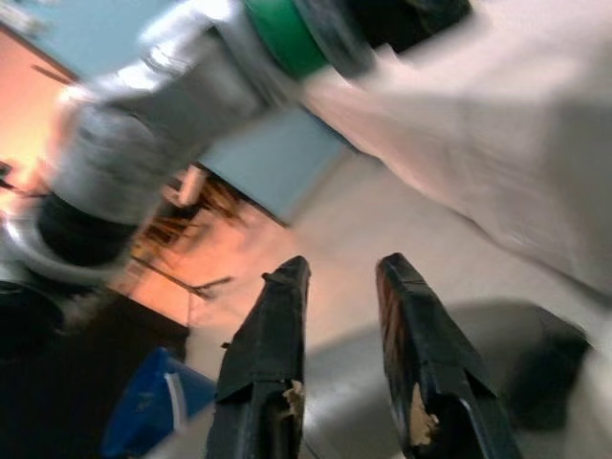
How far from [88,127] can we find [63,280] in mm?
101

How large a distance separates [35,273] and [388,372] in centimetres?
22.2

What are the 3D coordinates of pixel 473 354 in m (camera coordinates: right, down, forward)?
(0.031, 0.024, 0.072)

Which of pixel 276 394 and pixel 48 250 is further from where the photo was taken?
pixel 48 250

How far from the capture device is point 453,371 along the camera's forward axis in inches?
2.57

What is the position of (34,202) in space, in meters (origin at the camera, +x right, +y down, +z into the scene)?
(-0.146, -0.012, 0.211)

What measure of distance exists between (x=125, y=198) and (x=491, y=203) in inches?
14.82

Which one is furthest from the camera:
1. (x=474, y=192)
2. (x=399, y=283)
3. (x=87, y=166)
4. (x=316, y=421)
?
(x=474, y=192)

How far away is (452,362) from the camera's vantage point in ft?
0.219

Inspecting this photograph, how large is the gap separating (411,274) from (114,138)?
6.03 inches

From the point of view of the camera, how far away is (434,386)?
0.205 feet

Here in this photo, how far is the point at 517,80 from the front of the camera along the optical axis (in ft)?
0.822

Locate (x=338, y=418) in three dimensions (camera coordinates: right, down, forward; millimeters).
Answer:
(23, 127, 254)

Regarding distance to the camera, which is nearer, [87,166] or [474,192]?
[87,166]

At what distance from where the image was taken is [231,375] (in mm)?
68

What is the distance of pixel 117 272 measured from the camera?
0.819ft

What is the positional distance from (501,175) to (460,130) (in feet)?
0.180

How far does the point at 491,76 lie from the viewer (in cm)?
27.8

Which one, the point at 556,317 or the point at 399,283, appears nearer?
the point at 399,283

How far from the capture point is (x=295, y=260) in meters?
0.100

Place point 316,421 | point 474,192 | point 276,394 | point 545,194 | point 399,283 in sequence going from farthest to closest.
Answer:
point 474,192 → point 545,194 → point 316,421 → point 399,283 → point 276,394

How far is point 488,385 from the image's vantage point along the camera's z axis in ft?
0.213

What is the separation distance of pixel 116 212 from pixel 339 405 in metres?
0.186
